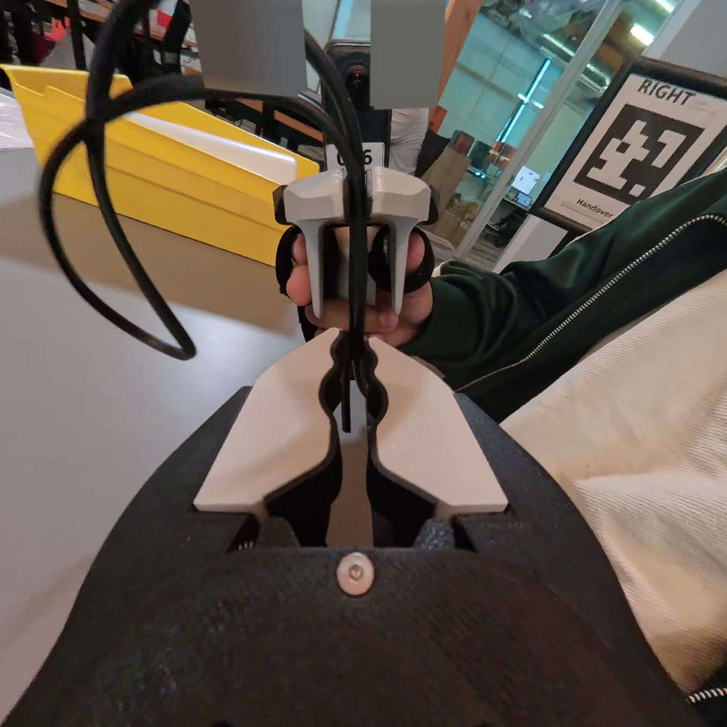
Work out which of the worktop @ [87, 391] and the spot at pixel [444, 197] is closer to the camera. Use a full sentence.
Of the worktop @ [87, 391] and the spot at pixel [444, 197], the one in front from the camera's view is the worktop @ [87, 391].
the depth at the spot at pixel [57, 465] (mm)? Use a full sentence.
Looking through the camera, the spot at pixel [57, 465] is about 164 mm away.
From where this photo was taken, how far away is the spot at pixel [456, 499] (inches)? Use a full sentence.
The camera sees the spot at pixel [456, 499] at a depth of 2.6 in.
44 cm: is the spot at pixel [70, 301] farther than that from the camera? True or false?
false
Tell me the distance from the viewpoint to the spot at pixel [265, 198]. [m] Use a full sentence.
The spot at pixel [265, 198] has a depth from the camera of 0.347 m.
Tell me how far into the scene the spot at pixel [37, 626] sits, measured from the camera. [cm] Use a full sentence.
Relative to the camera, the spot at pixel [37, 626] sits at a depth of 12.4 cm.
